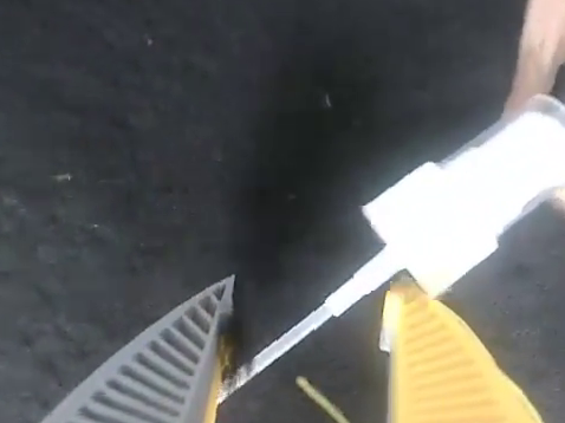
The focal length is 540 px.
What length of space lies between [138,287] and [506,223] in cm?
8.6

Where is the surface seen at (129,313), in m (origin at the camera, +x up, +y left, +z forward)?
(-0.026, 0.038, 0.136)

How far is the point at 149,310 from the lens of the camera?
136 millimetres

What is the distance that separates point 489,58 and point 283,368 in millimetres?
90

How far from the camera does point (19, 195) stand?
124 millimetres

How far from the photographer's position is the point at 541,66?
0.353 ft

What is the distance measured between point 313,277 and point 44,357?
2.96 inches

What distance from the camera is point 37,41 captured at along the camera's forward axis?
0.11m

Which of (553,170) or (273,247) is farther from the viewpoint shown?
(273,247)

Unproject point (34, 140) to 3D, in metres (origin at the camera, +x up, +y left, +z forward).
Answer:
(0.015, 0.053, 0.118)

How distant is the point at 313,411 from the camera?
14.9 centimetres

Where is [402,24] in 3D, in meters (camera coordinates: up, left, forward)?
(0.036, -0.023, 0.105)

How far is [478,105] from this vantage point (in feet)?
0.36

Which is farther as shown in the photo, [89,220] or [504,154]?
[89,220]

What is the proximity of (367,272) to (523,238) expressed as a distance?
0.122 ft

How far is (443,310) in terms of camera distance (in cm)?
11.4

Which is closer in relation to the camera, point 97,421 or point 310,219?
point 97,421

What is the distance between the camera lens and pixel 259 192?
0.12m

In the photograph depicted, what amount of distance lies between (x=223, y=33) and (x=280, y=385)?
0.09m

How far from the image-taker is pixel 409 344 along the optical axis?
10.5cm

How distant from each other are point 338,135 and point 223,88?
2.6cm
